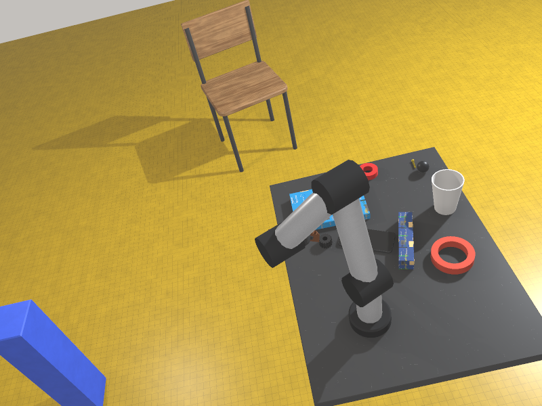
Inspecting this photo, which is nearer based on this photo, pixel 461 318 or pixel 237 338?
pixel 461 318

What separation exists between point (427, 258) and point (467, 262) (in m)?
0.106

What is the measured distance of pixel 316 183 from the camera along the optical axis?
965 millimetres

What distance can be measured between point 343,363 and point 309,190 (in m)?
0.593

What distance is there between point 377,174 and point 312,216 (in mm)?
652

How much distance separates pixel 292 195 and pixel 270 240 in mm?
513

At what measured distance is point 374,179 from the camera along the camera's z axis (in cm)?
158.4

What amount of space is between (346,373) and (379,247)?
1.258ft

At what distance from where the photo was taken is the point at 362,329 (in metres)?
1.182

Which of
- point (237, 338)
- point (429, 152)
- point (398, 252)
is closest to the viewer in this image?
point (398, 252)

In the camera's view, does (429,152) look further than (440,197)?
Yes

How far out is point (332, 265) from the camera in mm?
1374

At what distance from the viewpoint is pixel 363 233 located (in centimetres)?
101.7

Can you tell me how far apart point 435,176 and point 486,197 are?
52.24 inches

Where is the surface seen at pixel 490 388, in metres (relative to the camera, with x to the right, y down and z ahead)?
(0.850, 0.721, 1.875)

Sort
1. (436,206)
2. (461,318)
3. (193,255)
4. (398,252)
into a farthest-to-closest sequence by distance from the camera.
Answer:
(193,255) > (436,206) > (398,252) > (461,318)

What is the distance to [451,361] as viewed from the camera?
3.678 feet

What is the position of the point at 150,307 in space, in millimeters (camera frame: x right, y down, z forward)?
(-610, 531, 2453)

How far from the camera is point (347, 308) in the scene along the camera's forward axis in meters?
1.269

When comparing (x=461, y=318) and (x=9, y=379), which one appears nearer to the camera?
(x=461, y=318)

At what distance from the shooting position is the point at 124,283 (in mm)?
2596

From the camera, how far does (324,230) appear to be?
4.829 ft

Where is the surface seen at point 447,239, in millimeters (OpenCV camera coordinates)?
(487, 100, 1335)
